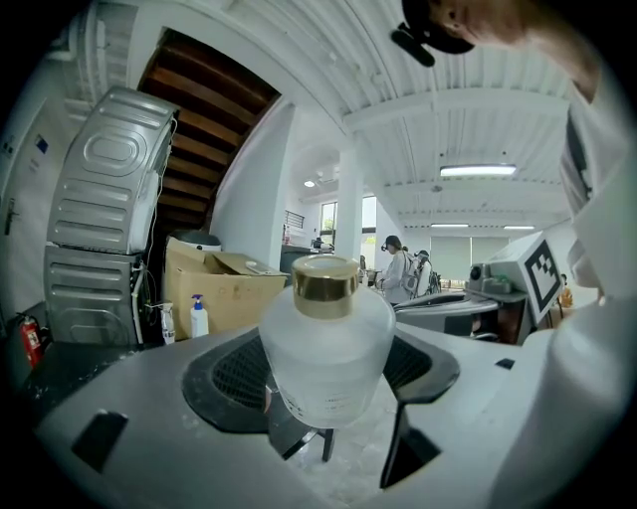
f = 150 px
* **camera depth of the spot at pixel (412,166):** 2.127 m
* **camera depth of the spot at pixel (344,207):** 1.673 m
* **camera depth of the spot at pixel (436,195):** 2.922 m
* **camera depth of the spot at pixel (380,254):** 5.645 m
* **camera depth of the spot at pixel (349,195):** 1.651 m
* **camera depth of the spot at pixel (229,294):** 0.570 m
